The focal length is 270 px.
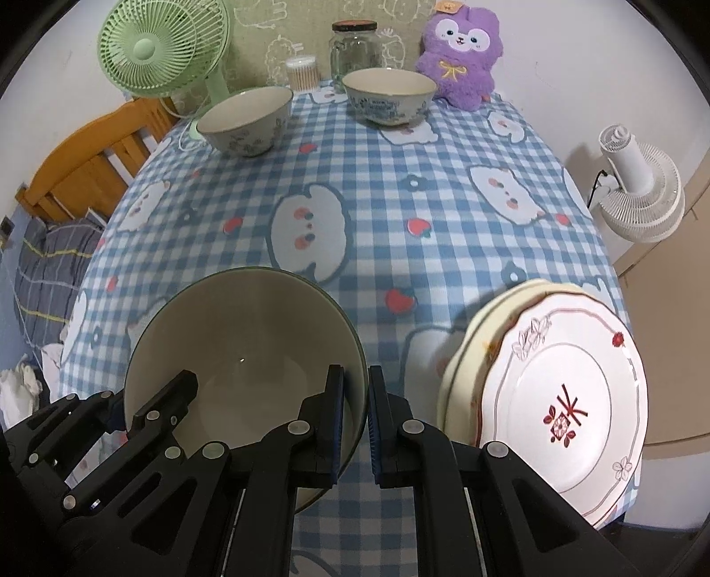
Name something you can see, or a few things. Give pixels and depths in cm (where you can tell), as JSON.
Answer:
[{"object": "green fan", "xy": [150, 49]}, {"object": "blue checked cloth", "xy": [400, 185], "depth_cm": 26.7}, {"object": "white fan", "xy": [638, 194]}, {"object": "purple plush toy", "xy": [461, 49]}, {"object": "glass jar", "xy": [356, 45]}, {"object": "cotton swab box", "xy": [301, 71], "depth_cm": 33.2}]

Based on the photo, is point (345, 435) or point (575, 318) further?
point (575, 318)

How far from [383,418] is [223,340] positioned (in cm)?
11.3

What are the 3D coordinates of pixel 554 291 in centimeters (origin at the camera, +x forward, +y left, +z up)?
(15.7, -14.3, 0.9)

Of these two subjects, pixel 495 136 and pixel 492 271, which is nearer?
pixel 492 271

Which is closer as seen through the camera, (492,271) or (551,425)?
(551,425)

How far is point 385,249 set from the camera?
0.767 feet

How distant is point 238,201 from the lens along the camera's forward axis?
0.270 metres

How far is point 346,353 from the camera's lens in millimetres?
117

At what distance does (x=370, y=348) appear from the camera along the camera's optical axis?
0.199 m

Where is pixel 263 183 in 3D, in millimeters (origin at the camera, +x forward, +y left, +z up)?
(279, 102, 139)

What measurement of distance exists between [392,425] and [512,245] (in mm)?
228

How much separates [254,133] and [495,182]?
28.0cm

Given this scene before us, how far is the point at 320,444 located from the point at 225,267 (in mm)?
209

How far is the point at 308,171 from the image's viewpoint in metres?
0.282

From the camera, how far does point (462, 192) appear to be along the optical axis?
25.8 centimetres

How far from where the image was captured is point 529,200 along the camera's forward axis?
10.09 inches

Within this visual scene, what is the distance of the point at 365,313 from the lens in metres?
0.210
